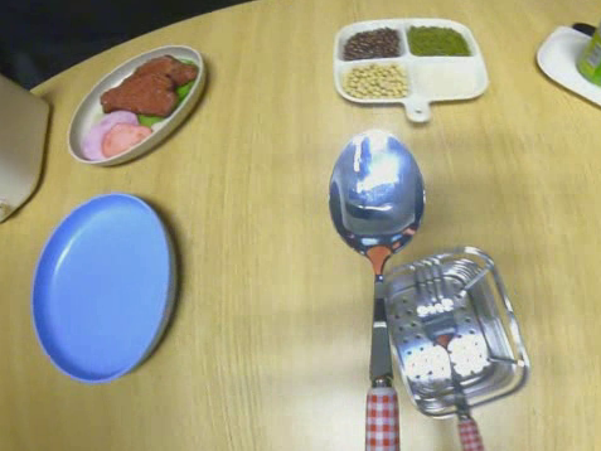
How far does the surface at <194, 185> lie from the point of view of this shot in centimetres?
42.7
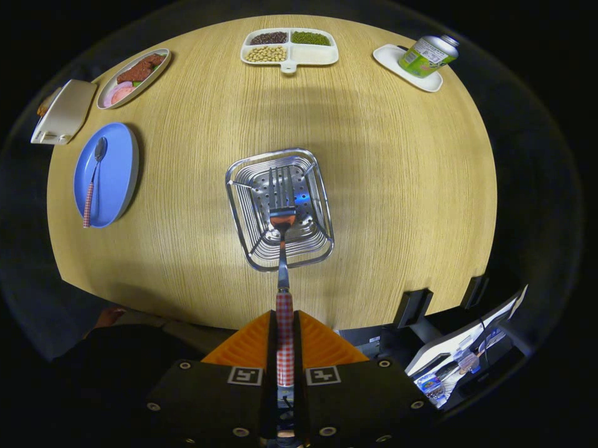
How far does the surface at <330, 267> lie from the point of view of this shot in centimetres?
27.5
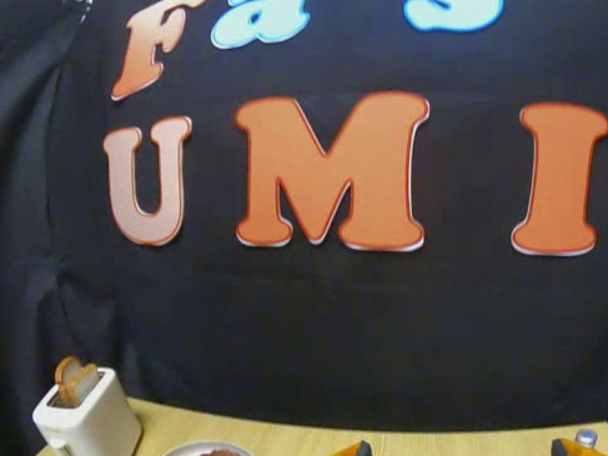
How far does the surface at <583, 420> lie from the point of view of this shot in centimetres?
60.9
